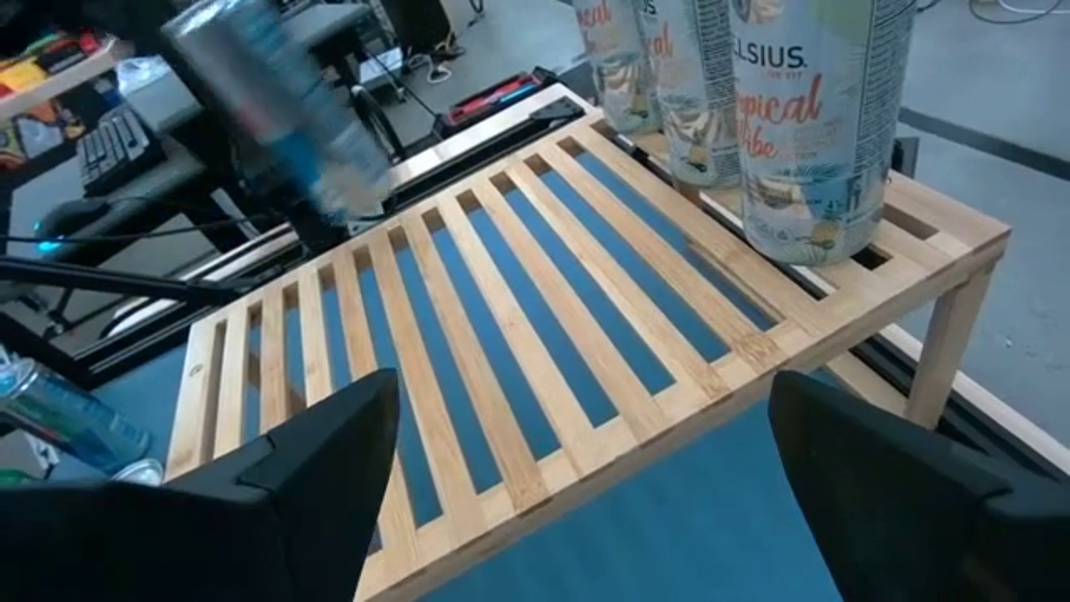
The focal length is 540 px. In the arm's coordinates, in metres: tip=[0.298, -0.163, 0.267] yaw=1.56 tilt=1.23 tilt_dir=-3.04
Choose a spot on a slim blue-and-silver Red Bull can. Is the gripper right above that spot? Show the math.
Slim blue-and-silver Red Bull can: at (258, 69)
Going straight down, the gripper lands at: (666, 583)
Offset right in the image ≈ -0.156 m
Offset up in the image ≈ 0.226 m
Image right, in the arm's axes = (cos(yaw), sin(yaw)) = (cos(1.56), sin(1.56)) = (0.011, 1.000)
Image up, in the arm's axes = (-sin(yaw), cos(yaw)) = (-1.000, 0.011)
Move = offset right · image right + offset up · image up = -0.156 · (0.011, 1.000) + 0.226 · (-1.000, 0.011) = (-0.228, -0.154) m
New position = tip + move = (0.298, -0.163) + (-0.228, -0.154) = (0.070, -0.317) m
Length of the move = √((-0.228)² + (-0.154)²) = 0.275 m
Lined up (within 0.02 m)? 0.275 ≥ 0.02, so no
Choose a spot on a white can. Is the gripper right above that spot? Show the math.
White can: at (823, 49)
Going straight down, the gripper lands at: (666, 583)
Offset right in the image ≈ 0.084 m
Offset up in the image ≈ 0.107 m
Image right, in the arm's axes = (cos(yaw), sin(yaw)) = (cos(1.56), sin(1.56)) = (0.011, 1.000)
Image up, in the arm's axes = (-sin(yaw), cos(yaw)) = (-1.000, 0.011)
Move = offset right · image right + offset up · image up = 0.084 · (0.011, 1.000) + 0.107 · (-1.000, 0.011) = (-0.106, 0.085) m
New position = tip + move = (0.298, -0.163) + (-0.106, 0.085) = (0.192, -0.078) m
Length of the move = √((-0.106)² + 0.085²) = 0.136 m
Lined up (within 0.02 m)? 0.136 ≥ 0.02, so no
